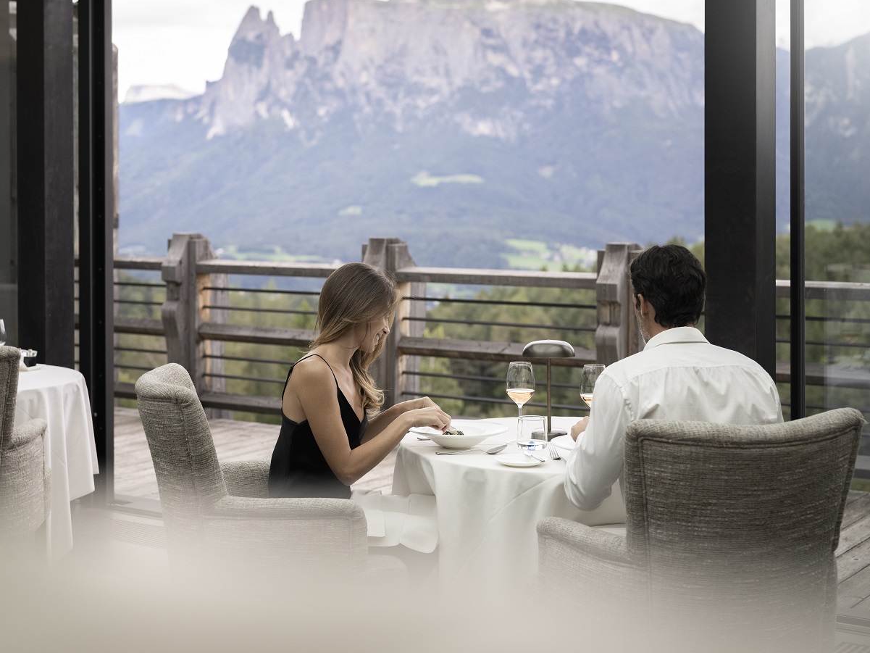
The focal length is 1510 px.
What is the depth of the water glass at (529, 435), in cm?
419.9
